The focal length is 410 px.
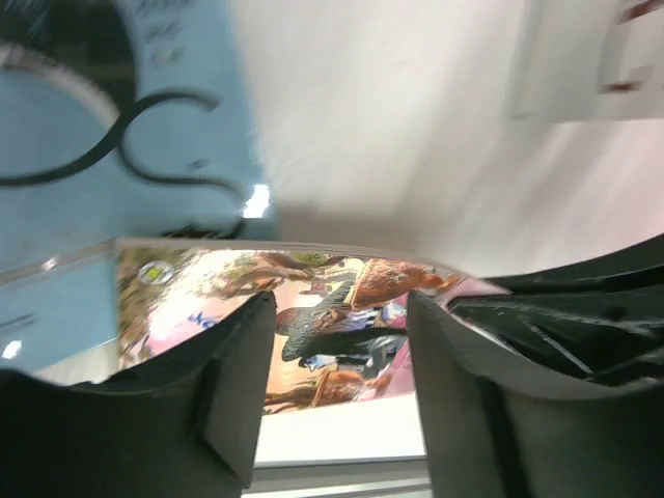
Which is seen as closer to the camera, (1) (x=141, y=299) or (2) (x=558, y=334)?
(1) (x=141, y=299)

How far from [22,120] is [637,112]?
1.216 ft

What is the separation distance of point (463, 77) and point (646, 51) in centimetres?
14.4

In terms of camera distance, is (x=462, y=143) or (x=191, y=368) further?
(x=462, y=143)

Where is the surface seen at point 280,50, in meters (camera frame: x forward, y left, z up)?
(0.178, 0.025, 0.088)

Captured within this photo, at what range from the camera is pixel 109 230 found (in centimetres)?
16.8

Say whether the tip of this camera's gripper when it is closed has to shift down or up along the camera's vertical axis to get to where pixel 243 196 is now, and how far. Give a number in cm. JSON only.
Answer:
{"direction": "up", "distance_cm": 4.4}

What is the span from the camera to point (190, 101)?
0.162 m

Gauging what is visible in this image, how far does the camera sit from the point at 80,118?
0.484 feet

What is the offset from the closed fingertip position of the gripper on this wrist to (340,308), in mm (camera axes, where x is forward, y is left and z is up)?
(73, -1, -13)

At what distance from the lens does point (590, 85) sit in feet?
0.850

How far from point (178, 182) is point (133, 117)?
0.030 meters

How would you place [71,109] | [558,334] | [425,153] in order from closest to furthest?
1. [71,109]
2. [558,334]
3. [425,153]

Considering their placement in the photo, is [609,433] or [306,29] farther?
[306,29]

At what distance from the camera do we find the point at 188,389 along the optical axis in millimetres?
68

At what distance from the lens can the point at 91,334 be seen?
0.187 meters

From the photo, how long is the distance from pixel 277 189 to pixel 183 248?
58 mm

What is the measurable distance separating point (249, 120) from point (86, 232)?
3.23 inches

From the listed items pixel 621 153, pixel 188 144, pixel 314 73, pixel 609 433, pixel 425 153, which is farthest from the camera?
pixel 621 153

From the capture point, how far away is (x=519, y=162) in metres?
0.281

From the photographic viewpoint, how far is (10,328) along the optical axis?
16.9cm

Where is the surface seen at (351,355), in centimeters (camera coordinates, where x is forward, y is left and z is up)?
(25.1, -0.9, -6.5)

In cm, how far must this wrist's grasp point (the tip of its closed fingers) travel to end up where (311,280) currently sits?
5.6

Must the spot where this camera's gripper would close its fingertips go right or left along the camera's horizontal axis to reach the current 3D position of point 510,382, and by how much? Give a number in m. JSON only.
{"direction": "right", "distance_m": 0.029}

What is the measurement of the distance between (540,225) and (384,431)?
21.6 centimetres

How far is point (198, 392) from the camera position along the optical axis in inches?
2.88

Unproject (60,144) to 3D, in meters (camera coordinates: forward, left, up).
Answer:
(0.148, 0.102, 0.039)
